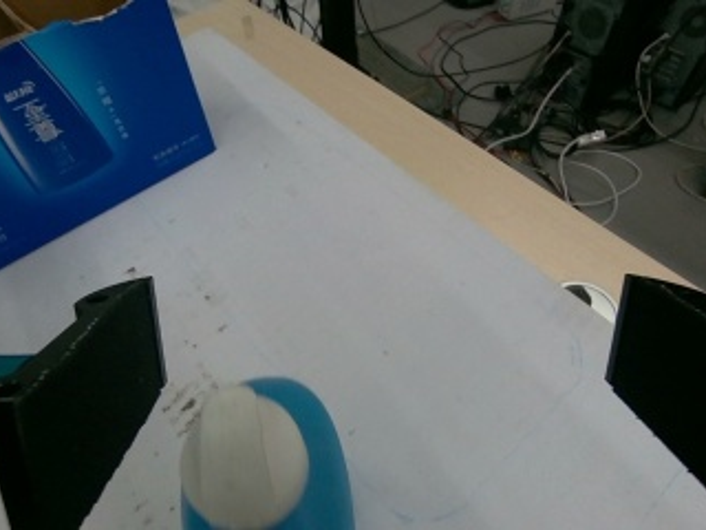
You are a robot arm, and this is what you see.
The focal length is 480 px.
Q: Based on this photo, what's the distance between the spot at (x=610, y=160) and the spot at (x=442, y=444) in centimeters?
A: 133.7 cm
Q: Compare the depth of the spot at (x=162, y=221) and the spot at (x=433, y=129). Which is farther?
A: The spot at (x=433, y=129), I'd say.
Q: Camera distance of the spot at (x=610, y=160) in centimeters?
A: Depth: 138.4 cm.
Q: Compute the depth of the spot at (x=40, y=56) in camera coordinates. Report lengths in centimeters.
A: Depth: 32.2 cm.
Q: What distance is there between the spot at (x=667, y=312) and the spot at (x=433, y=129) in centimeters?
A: approx 44.8 cm
